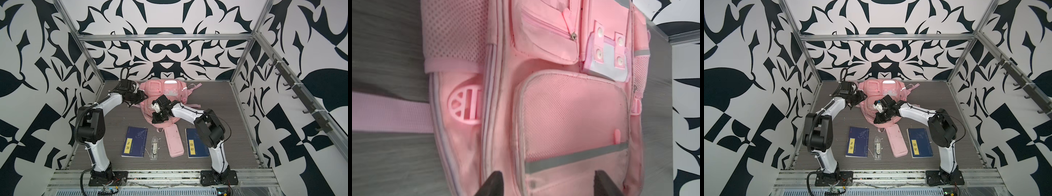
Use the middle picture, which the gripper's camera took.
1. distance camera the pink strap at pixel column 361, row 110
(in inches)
5.4 inches
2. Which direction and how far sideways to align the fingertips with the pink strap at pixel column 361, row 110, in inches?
5.7 inches to the left
